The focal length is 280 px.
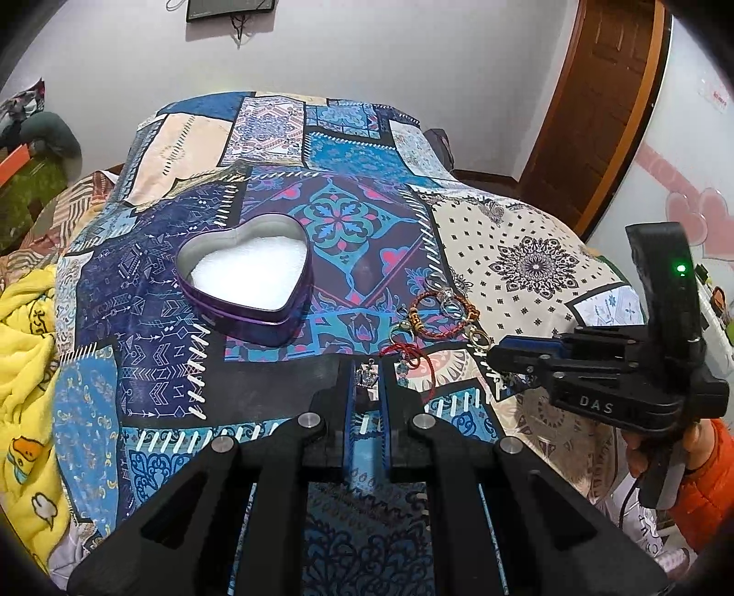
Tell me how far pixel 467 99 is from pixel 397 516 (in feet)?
6.34

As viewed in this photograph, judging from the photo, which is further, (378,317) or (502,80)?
(502,80)

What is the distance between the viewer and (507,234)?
1.072ft

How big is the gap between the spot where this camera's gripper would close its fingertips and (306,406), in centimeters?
4.6

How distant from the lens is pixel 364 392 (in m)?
0.16

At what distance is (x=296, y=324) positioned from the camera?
0.18 metres

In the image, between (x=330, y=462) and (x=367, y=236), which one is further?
(x=367, y=236)

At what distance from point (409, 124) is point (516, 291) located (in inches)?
26.13

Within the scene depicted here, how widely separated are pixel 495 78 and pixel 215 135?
68.19 inches

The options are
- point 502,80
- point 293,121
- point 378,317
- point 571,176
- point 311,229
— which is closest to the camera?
point 378,317

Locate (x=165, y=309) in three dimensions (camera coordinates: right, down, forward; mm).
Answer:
(-153, 10, 173)

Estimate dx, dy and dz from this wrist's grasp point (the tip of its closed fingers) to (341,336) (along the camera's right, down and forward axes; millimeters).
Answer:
(-18, -7, 57)

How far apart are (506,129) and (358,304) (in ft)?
6.89

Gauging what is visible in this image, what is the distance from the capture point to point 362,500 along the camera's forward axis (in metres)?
0.11

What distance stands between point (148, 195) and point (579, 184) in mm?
2125

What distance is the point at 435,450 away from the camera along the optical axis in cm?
6.6

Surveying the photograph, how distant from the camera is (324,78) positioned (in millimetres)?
1086

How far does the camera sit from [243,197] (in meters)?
0.26

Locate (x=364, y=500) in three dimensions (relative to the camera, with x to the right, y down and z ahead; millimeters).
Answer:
(-2, 103, 114)

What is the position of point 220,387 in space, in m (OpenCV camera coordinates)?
(-0.087, 0.054, 0.143)

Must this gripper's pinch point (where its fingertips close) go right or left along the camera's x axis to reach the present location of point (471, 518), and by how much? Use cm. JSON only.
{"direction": "right", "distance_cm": 2.2}

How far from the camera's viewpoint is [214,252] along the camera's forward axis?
0.19 m

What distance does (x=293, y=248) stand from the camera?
19.7cm

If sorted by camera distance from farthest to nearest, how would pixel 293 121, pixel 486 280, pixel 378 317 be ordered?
pixel 293 121 > pixel 486 280 > pixel 378 317

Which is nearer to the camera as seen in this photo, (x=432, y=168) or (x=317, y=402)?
(x=317, y=402)

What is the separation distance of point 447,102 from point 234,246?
172.6 centimetres

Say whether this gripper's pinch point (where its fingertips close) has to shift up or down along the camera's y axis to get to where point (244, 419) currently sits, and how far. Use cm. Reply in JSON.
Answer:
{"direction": "down", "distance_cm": 3.4}
